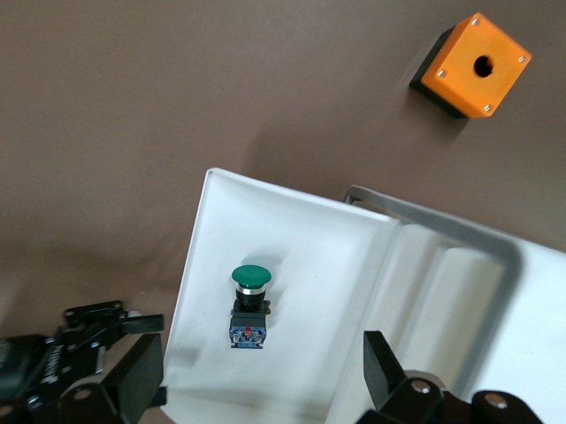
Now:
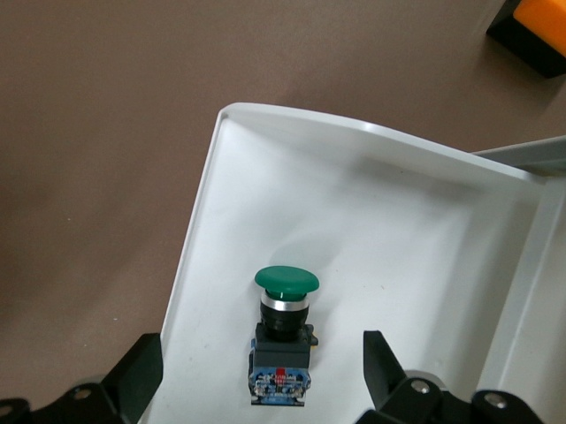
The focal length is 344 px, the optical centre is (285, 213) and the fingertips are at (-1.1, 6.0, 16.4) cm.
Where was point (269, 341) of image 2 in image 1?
[241, 311]
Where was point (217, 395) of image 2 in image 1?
[212, 342]
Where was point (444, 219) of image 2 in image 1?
[355, 234]
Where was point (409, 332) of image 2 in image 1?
[332, 305]
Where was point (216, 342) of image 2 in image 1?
[210, 311]
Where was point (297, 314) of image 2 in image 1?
[257, 296]
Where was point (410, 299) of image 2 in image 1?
[333, 284]
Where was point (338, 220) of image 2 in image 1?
[285, 236]
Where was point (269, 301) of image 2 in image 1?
[240, 289]
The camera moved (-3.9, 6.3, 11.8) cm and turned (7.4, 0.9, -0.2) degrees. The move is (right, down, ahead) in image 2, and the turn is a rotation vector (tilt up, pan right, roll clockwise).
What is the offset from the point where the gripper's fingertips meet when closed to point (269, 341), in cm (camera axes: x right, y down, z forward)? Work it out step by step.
Match in image 1: (241, 311)
Lens distortion: small
Corrected for the turn = (241, 311) rotated by (-7.4, -0.9, 0.2) degrees = (233, 361)
Shift in x = 233 - 269 = -36 px
Pixels from centre = 233 - 285 = -52 px
Depth = (focal length · move right - pixels from centre · move ahead) / shift = (344 · (-3.9) - (-52) · 11.8) / (-36) = (-1341.6 - (-613.6)) / (-36) = -728 / (-36) = 20.2 cm
Right of the camera = (x - centre x) · depth / focal length = (269 - 285) · 20.2 / 344 = -0.9 cm
Down from the camera = (y - centre y) · depth / focal length = (341 - 213) · 20.2 / 344 = 7.5 cm
From the fingertips = (right, down, depth) - fingertips = (-0.9, 7.5, 20.2) - (-1.1, 6.0, 16.4) = (0.2, 1.5, 3.8) cm
Between the fingers? no
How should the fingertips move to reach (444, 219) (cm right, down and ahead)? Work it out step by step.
Match in image 1: (355, 234)
Lens distortion: small
Corrected for the turn = (355, 234) rotated by (-7.4, -0.9, 0.2) degrees = (350, 279)
Shift in x = 350 - 444 = -94 px
Pixels from centre = 350 - 285 = 65 px
Depth = (focal length · move right - pixels from centre · move ahead) / shift = (344 · (-3.9) - 65 · 11.8) / (-94) = (-1341.6 - 767) / (-94) = -2108.6 / (-94) = 22.4 cm
Right of the camera = (x - centre x) · depth / focal length = (444 - 285) · 22.4 / 344 = 10.4 cm
Down from the camera = (y - centre y) · depth / focal length = (219 - 213) · 22.4 / 344 = 0.4 cm
From the fingertips = (right, down, depth) - fingertips = (10.4, 0.4, 22.4) - (-1.1, 6.0, 16.4) = (11.5, -5.6, 6.0) cm
Between the fingers? no
